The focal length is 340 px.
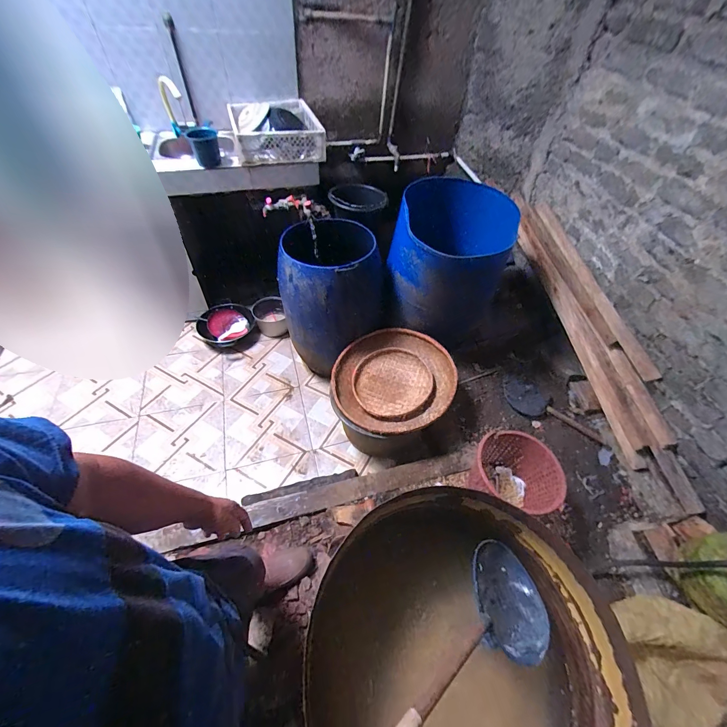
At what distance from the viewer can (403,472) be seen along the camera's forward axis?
1.412 m

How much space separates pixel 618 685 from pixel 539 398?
1209 mm

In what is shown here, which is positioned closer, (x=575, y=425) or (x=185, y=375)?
(x=575, y=425)

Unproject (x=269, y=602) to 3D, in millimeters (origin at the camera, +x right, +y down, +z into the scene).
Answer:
(-315, 800, 1122)

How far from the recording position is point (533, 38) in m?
1.605

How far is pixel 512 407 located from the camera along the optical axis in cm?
163.0

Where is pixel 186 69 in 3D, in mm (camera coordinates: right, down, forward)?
(-750, -1249, 1423)

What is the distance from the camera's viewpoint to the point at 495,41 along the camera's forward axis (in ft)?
5.602

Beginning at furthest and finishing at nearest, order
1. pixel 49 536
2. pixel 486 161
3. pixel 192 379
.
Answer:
pixel 486 161 > pixel 192 379 > pixel 49 536

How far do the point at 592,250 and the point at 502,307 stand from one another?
1.878ft

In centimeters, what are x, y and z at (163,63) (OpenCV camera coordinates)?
(-85.0, -127.5, 142.3)

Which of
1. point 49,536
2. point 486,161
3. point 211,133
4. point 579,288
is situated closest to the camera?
point 49,536

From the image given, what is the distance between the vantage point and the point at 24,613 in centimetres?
18.2

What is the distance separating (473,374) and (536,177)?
115.8cm

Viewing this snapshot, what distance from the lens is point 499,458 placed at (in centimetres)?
139.4

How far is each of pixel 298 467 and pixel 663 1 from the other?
2.255 metres

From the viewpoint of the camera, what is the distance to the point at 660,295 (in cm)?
132.3

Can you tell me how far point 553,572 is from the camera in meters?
0.750

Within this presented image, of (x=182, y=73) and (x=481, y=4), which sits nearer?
(x=182, y=73)

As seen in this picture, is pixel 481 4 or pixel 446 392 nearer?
pixel 446 392

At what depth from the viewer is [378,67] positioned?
1.794 meters

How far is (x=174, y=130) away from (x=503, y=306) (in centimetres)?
199.1
